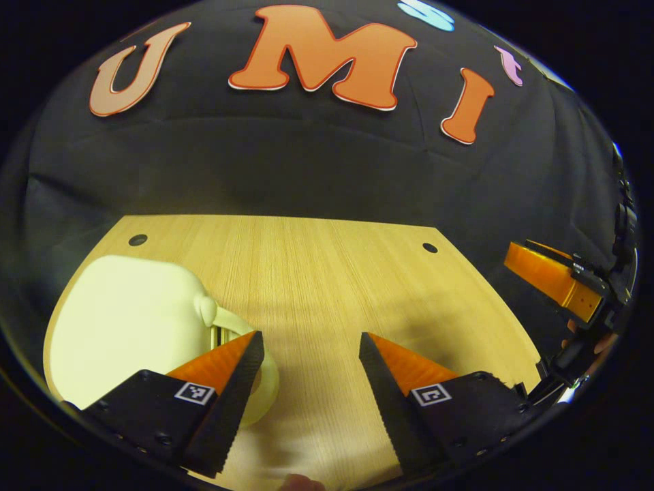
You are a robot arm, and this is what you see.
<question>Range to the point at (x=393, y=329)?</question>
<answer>37.5 cm</answer>
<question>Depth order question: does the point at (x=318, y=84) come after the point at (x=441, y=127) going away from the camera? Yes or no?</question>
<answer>no</answer>
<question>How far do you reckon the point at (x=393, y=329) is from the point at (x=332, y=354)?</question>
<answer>13.7 cm</answer>
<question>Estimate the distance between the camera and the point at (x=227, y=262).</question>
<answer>43.8 cm</answer>
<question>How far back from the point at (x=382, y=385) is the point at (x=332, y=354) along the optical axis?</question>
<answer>22.1 cm</answer>
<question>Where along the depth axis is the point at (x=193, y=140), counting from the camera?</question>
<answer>37.1 cm</answer>
